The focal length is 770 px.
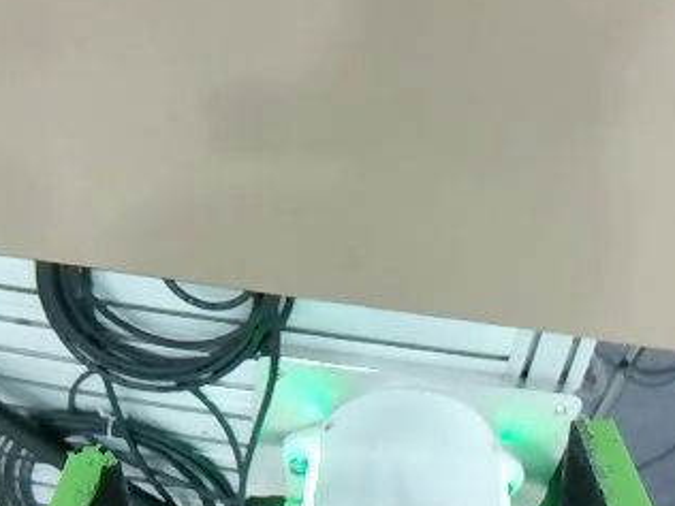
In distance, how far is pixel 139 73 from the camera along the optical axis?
309 mm

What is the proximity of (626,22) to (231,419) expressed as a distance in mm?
421

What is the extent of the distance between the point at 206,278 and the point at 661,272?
8.34 inches

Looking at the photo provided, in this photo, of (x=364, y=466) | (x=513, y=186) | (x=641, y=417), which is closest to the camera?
(x=513, y=186)

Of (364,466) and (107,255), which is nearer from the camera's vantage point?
(107,255)

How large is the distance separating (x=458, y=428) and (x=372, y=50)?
0.322 m

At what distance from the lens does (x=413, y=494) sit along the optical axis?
0.487m

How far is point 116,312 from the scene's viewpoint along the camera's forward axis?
54.3 centimetres

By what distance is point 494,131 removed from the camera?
31.2 cm

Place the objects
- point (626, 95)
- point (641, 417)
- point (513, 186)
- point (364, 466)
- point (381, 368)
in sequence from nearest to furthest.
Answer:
point (626, 95), point (513, 186), point (364, 466), point (381, 368), point (641, 417)

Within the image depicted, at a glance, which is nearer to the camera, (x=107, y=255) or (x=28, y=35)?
(x=28, y=35)

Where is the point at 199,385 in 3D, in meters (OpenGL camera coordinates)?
(-0.101, -0.096, -0.555)

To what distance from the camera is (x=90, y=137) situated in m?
0.324

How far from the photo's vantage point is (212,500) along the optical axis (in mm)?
626

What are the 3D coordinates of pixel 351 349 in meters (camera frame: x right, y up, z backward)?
(0.010, -0.068, -0.543)

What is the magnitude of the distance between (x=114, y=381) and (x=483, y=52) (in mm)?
394

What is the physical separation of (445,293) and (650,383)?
1286 mm

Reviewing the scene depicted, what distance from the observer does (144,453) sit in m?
0.605

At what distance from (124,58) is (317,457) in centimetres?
33.6

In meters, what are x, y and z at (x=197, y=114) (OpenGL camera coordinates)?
(-0.058, 0.058, -0.317)

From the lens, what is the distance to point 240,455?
0.604 m

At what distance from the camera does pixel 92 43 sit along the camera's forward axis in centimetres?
30.3
